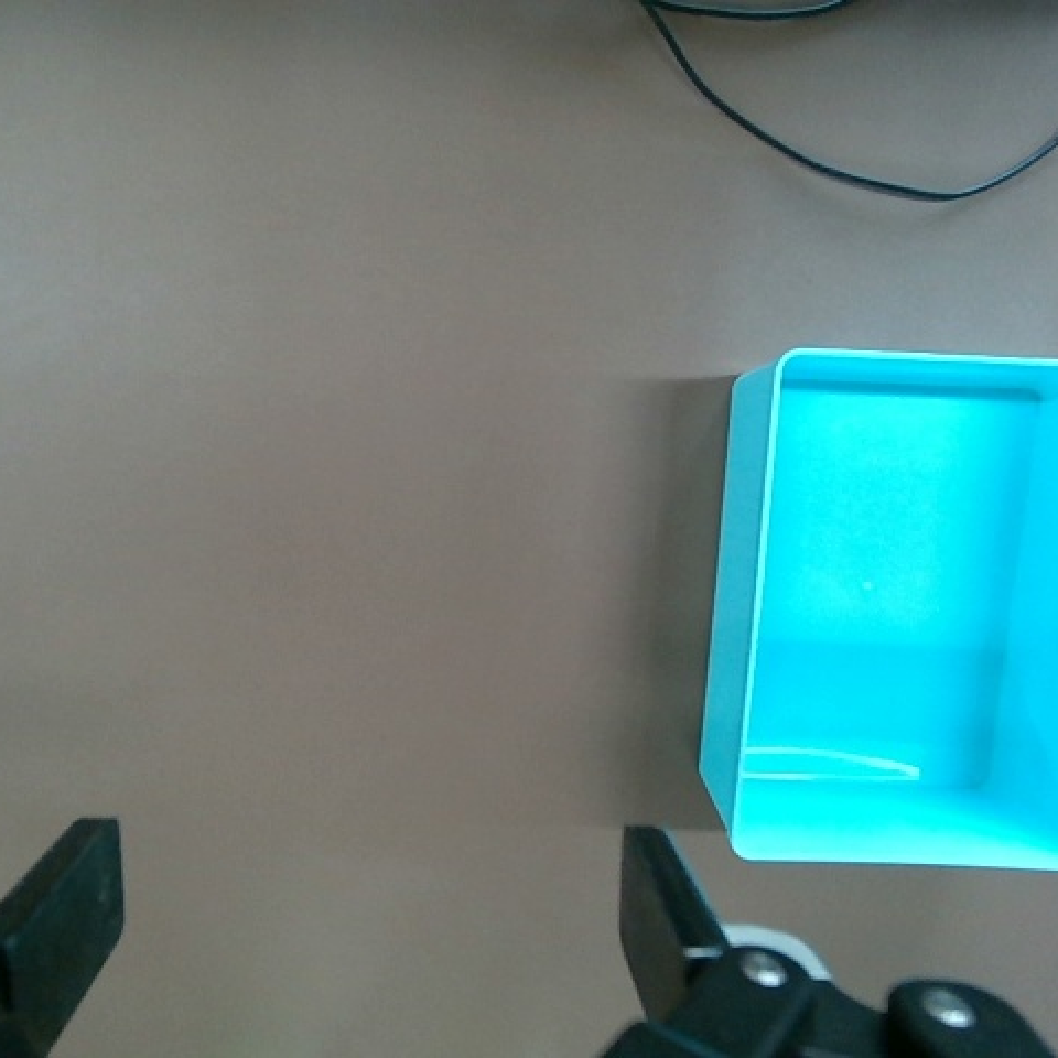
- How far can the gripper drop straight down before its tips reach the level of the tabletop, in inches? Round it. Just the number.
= 18
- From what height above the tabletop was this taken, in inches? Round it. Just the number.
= 24
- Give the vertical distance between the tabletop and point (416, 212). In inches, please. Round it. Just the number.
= 0
